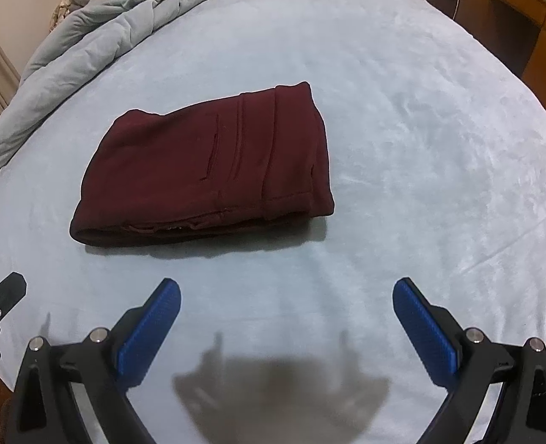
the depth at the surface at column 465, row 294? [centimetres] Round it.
19 centimetres.
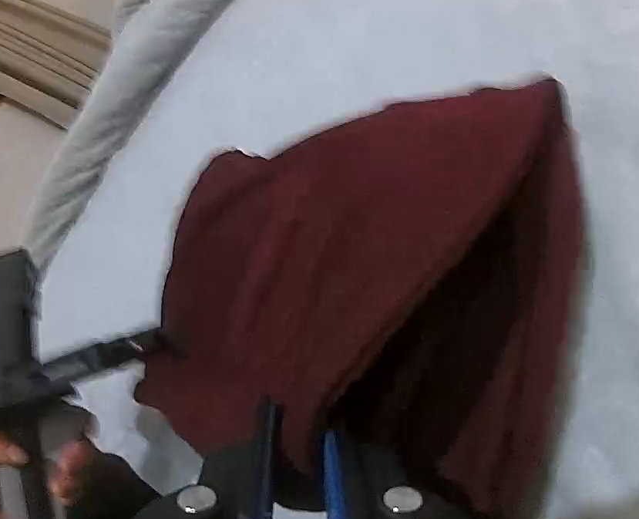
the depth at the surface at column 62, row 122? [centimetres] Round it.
138 centimetres.
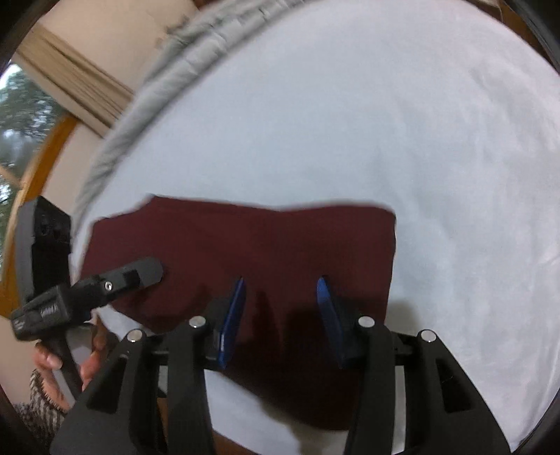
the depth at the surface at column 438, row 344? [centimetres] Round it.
6 centimetres.
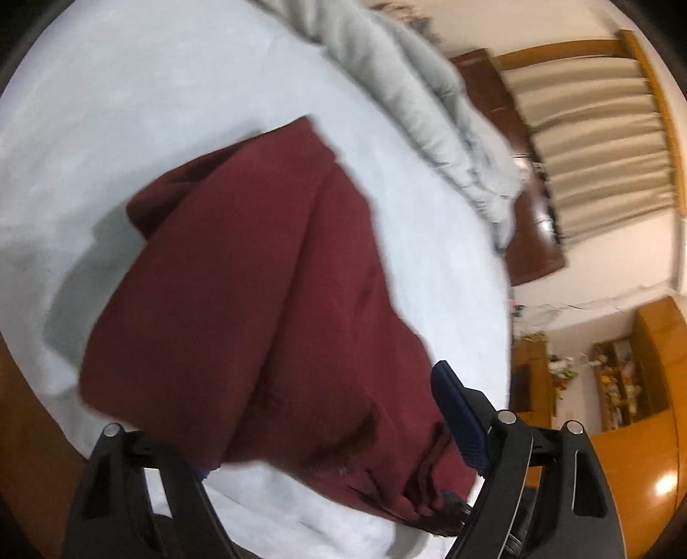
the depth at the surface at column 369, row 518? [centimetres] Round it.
20 centimetres.
